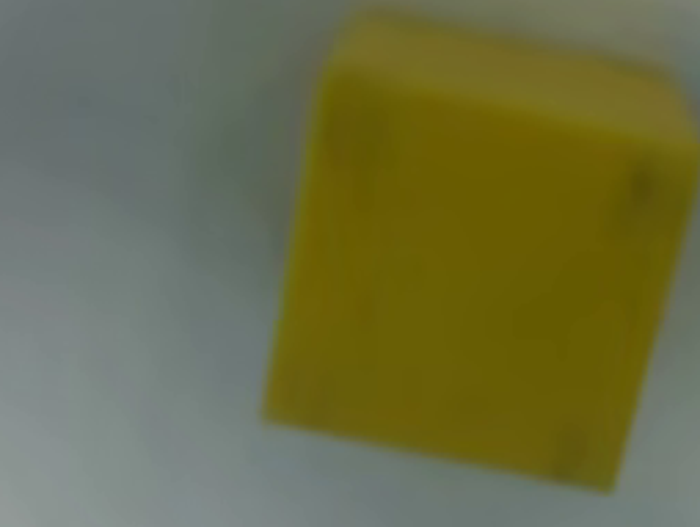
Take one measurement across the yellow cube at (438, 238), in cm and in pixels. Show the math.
True span ≈ 4.3 cm
Edges: (297, 209), (669, 287)
Span in pixels = √((669 - 297)² + (287 - 209)²) = 380 px
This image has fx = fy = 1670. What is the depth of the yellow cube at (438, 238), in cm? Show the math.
Depth = focal length · true span / span in pixels = 1670 · 4.3 / 380 = 18.9 cm
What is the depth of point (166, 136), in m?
0.232
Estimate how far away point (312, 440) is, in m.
0.247
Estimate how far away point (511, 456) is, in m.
0.197
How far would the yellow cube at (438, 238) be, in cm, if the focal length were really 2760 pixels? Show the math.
Depth = focal length · true span / span in pixels = 2760 · 4.3 / 380 = 31.2 cm
